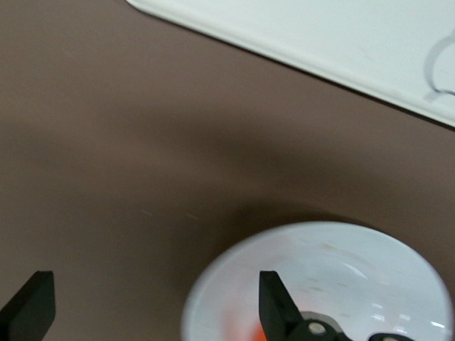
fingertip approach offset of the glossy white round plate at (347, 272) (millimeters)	131
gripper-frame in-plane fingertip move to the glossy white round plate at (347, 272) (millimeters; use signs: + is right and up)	[156, -58]
